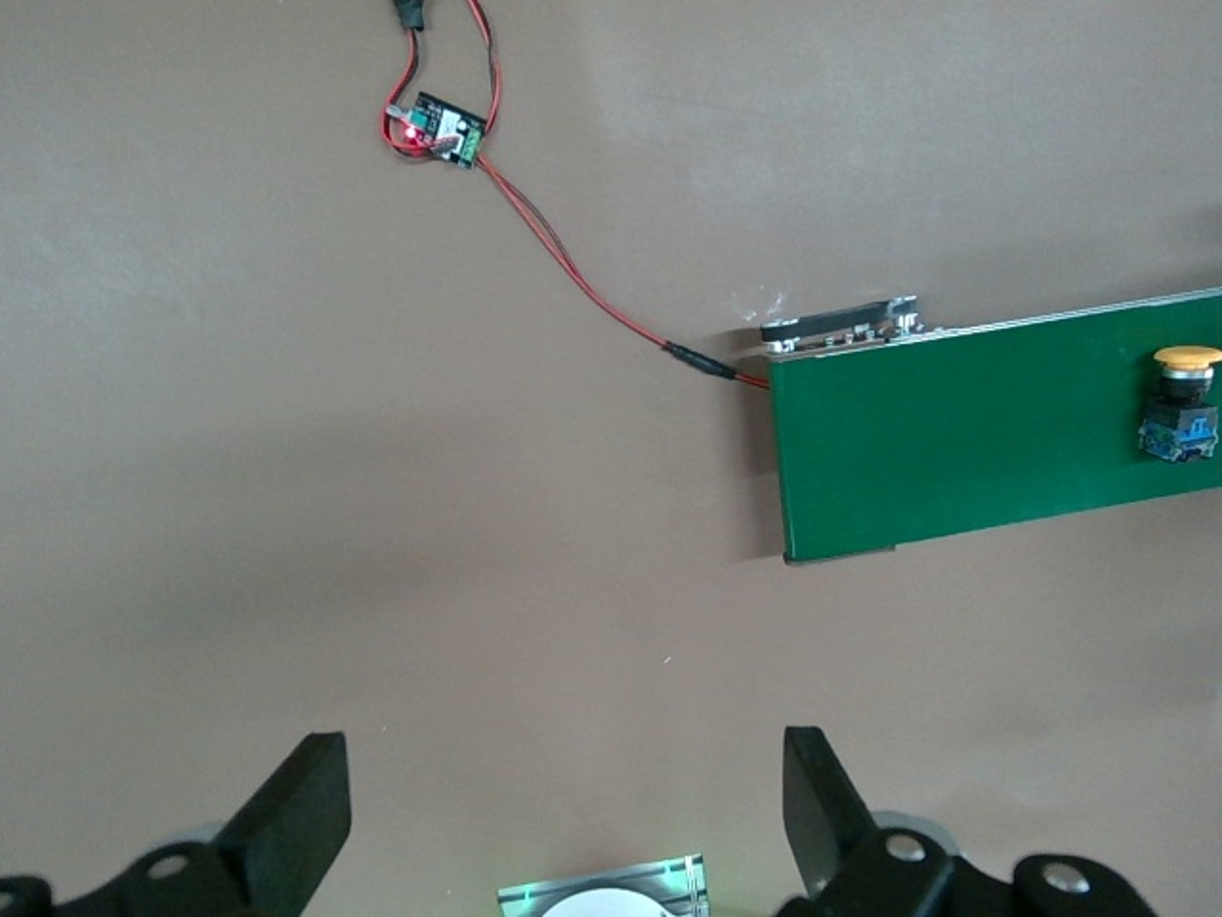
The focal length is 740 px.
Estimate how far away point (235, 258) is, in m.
0.527
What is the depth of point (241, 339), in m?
0.541
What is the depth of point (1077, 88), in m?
0.540
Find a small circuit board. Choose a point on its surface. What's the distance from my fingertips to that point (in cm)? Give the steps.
Where the fingertips would meet: pixel (570, 747), depth ~ 16.4 cm
Small circuit board: pixel (443, 125), depth ~ 50.6 cm
Forward = object depth - fingertip depth = 50.6 - 16.4 = 34.2 cm
Right of the fingertips ~ -10.9 cm
Down from the fingertips ~ -29.7 cm
Total distance = sqrt(forward**2 + right**2 + down**2) = sqrt(34.2**2 + (-10.9)**2 + (-29.7)**2) = 46.6 cm
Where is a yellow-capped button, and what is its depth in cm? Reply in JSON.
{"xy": [1177, 358], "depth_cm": 51.0}
